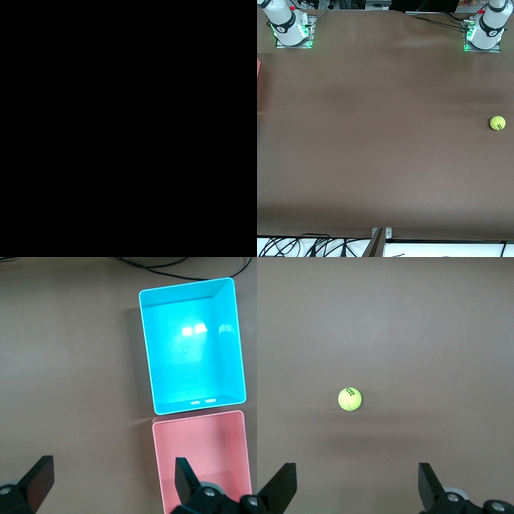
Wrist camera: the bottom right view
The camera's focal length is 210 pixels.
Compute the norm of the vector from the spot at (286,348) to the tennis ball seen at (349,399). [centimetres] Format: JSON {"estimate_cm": 24.1}
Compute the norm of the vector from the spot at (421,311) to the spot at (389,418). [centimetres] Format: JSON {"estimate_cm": 32.2}
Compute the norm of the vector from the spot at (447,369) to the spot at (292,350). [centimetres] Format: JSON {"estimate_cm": 45.6}
